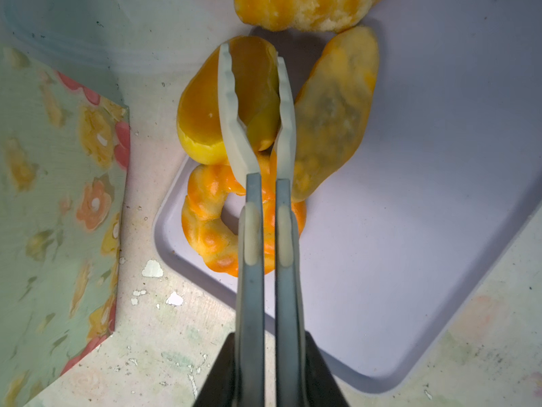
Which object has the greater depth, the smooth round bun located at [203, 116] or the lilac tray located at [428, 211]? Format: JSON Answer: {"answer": "lilac tray"}
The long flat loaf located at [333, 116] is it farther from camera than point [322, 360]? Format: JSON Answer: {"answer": true}
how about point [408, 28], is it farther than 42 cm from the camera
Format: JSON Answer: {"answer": false}
